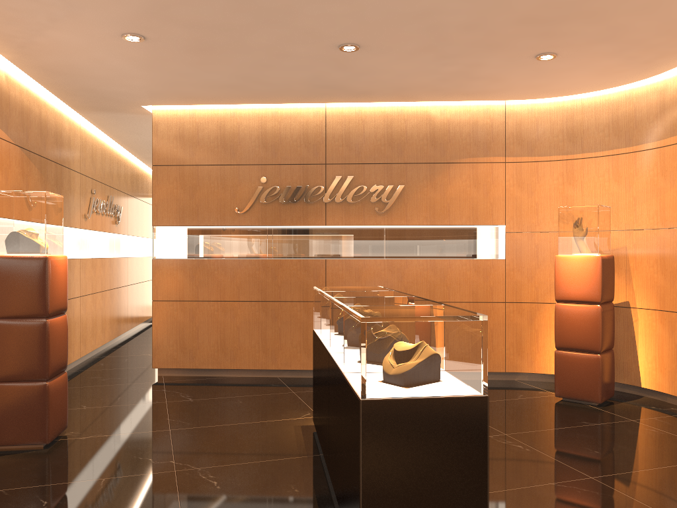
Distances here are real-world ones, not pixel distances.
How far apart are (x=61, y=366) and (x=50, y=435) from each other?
55 cm

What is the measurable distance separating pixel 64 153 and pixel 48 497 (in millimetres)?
4846

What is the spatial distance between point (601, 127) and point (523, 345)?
2.63 metres

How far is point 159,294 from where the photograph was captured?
284 inches

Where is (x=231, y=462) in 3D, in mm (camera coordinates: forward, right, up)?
(4259, -780, -1510)

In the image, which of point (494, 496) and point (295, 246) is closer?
point (494, 496)

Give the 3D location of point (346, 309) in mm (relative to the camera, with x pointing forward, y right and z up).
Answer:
(3111, 44, -293)

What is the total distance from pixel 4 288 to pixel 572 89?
5.85m

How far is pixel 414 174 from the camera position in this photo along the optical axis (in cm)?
704

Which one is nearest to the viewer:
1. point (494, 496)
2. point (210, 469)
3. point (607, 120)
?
point (494, 496)

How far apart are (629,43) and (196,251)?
5.08m

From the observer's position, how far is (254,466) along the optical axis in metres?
4.16

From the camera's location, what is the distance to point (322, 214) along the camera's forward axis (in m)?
7.10

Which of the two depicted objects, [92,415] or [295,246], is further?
[295,246]

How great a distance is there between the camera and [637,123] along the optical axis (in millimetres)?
6235

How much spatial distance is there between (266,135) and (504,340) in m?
3.77

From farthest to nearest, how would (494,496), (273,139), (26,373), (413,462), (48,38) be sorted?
1. (273,139)
2. (48,38)
3. (26,373)
4. (494,496)
5. (413,462)

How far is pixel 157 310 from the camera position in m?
7.21

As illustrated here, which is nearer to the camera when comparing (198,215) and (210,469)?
(210,469)

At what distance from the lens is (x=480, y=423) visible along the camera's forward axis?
272 cm

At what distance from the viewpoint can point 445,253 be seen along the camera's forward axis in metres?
7.02

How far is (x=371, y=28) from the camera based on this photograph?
4.69 metres

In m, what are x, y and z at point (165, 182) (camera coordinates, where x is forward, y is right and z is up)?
(7.21, -2.13, 0.88)
